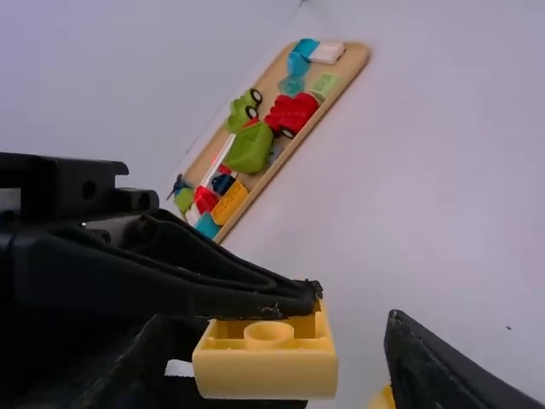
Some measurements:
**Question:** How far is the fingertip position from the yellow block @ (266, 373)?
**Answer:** Distance is 0.023 metres.

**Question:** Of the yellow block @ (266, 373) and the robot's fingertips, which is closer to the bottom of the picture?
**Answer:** The yellow block @ (266, 373) is closer to the bottom edge than the robot's fingertips.

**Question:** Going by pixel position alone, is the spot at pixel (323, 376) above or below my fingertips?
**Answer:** The spot at pixel (323, 376) appears below the fingertips in the photo.

